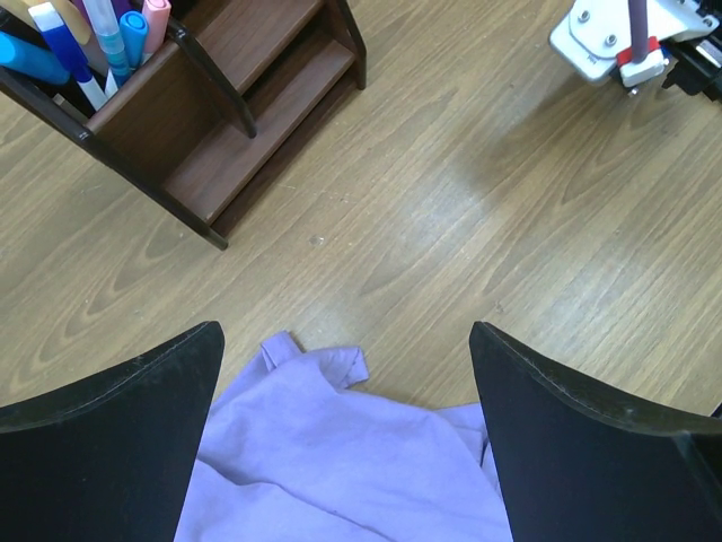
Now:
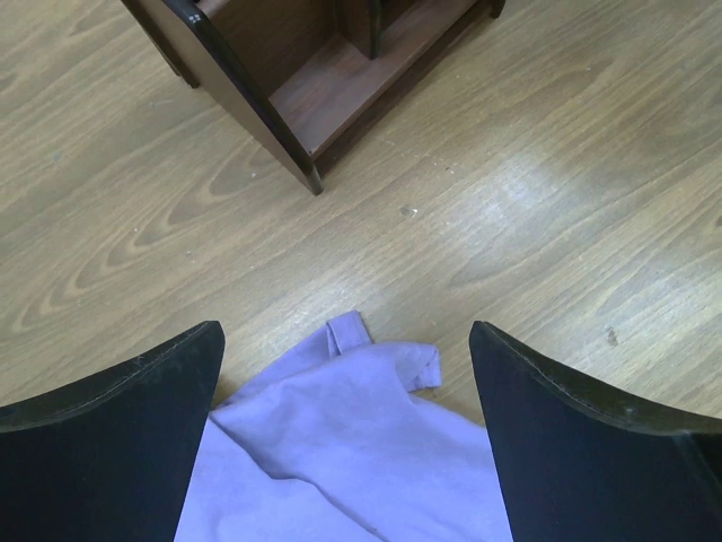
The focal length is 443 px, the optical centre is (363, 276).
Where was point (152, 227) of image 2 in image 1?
[101, 296]
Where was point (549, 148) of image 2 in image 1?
[421, 167]
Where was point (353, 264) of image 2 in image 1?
[278, 293]
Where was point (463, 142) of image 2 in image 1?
[350, 176]
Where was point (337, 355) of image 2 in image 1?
[274, 369]
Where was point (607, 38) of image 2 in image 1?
[449, 73]
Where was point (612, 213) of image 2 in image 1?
[480, 210]
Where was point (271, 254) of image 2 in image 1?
[208, 298]
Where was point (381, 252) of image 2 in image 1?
[300, 278]
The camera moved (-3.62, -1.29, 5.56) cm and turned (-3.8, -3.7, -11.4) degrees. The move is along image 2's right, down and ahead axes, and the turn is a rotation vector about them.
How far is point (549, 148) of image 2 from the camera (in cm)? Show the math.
In image 1: (421, 167)
Lens distortion: small
With the camera's turn undone = (421, 167) rotated by (3.8, 3.7, 11.4) degrees = (476, 151)
Disparity in x = 476 − 549 = -73 px
Pixels from centre = 476 − 363 = 113 px
Depth = (focal length × move right − pixels from centre × move ahead) / disparity = (443 × (-3.62) − 113 × 5.56) / (-73) = (-1603.66 − 628.28) / (-73) = -2231.94 / (-73) = 30.6 cm
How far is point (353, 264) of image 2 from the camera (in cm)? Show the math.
In image 1: (278, 293)
Lens distortion: small
With the camera's turn undone = (278, 293) rotated by (3.8, 3.7, 11.4) degrees = (308, 250)
Disparity in x = 308 − 353 = -45 px
Pixels from centre = 308 − 363 = -55 px
Depth = (focal length × move right − pixels from centre × move ahead) / disparity = (443 × (-3.62) − (-55) × 5.56) / (-45) = (-1603.66 − (-305.8)) / (-45) = -1297.86 / (-45) = 28.8 cm
